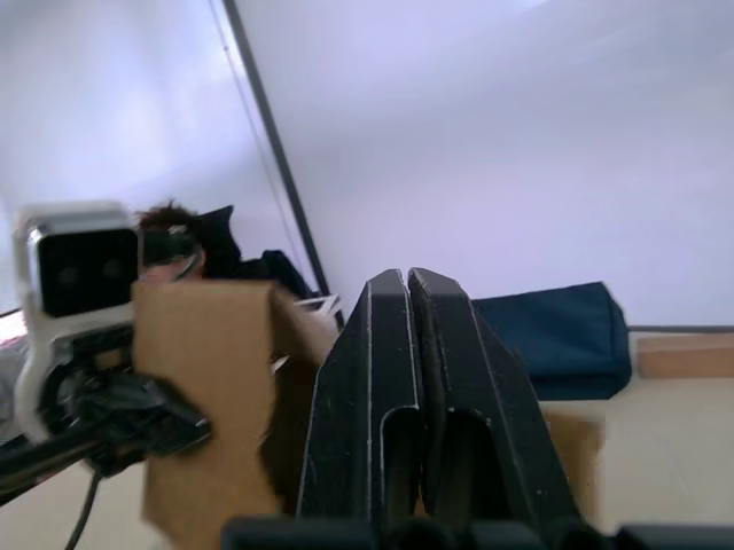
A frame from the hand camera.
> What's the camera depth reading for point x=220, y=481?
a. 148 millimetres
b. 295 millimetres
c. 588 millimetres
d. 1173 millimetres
a.
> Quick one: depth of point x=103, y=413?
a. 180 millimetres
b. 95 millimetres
a.
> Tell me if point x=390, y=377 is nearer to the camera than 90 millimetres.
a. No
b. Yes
b.
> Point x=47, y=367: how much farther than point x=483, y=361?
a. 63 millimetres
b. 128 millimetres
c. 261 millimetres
b.
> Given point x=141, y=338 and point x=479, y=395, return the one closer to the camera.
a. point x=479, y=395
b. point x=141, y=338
a.
